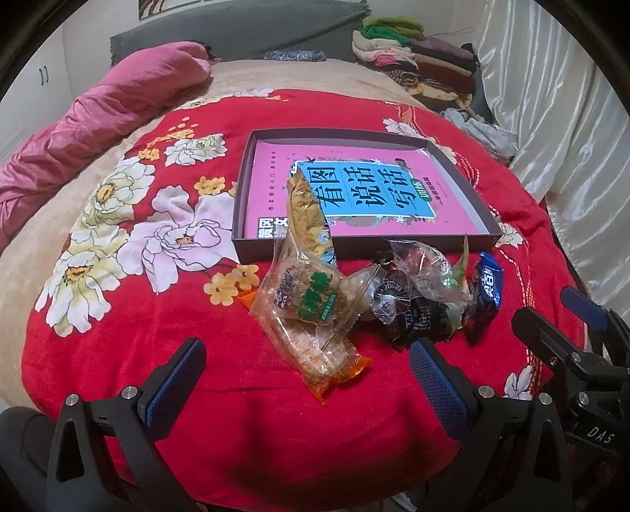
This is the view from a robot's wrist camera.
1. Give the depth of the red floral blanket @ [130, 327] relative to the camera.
Approx. 17.3 cm.
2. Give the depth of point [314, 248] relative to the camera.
Approx. 17.7 cm.
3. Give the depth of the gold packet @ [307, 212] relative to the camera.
Approx. 17.6 cm.
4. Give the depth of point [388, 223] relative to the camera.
Approx. 25.6 cm.
